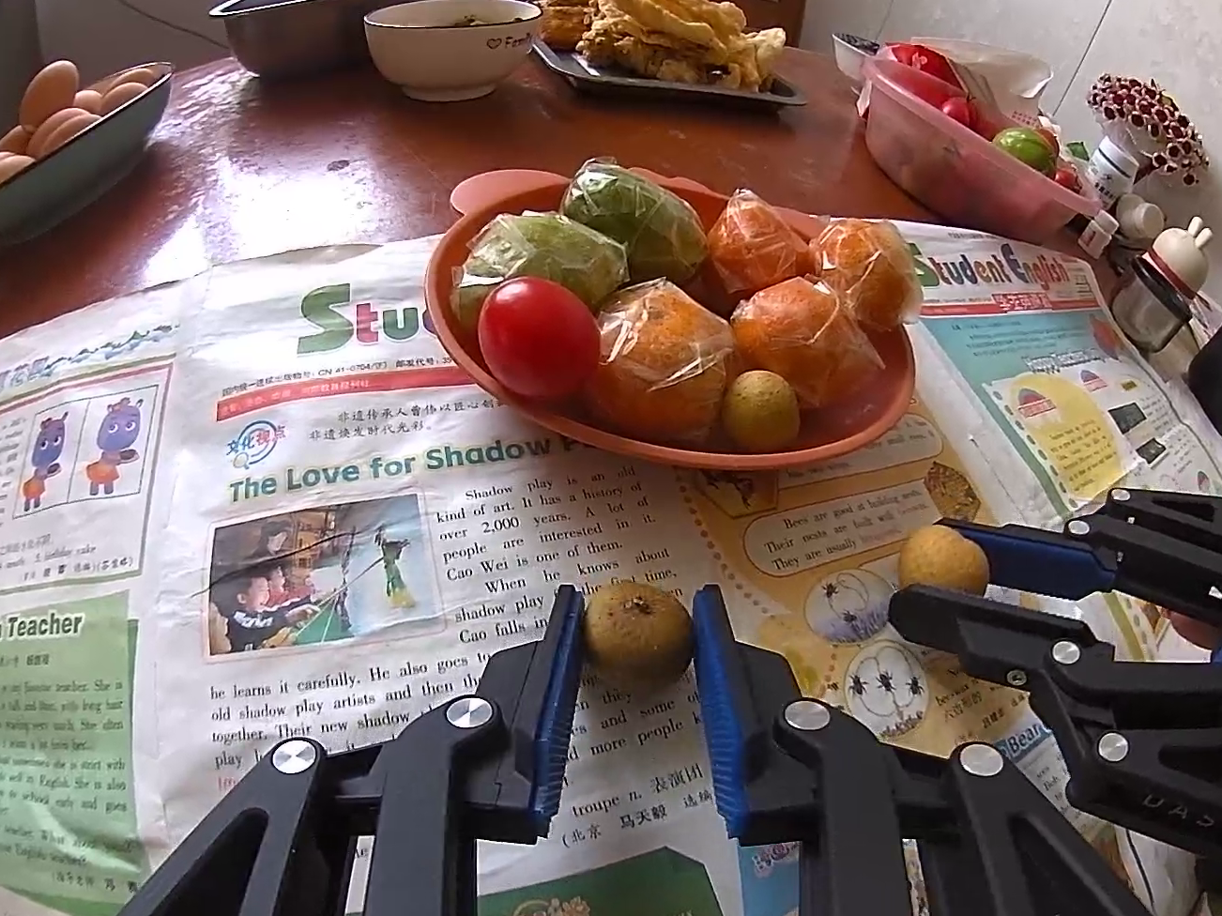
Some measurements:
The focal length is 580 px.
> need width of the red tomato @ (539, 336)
28 mm.
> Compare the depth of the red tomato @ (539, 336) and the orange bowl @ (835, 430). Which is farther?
The orange bowl.
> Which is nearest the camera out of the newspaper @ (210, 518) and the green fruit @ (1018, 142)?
The newspaper.
